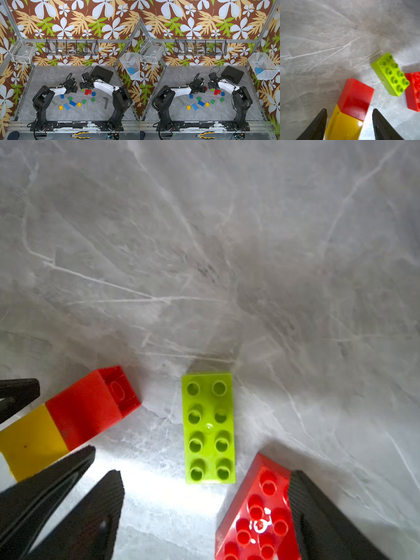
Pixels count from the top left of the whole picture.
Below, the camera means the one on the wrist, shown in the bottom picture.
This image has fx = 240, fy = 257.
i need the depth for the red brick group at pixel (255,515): Approximately 0.143m.
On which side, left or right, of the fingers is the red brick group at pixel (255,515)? right
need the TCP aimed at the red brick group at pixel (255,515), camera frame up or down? Head down to aim at the red brick group at pixel (255,515).
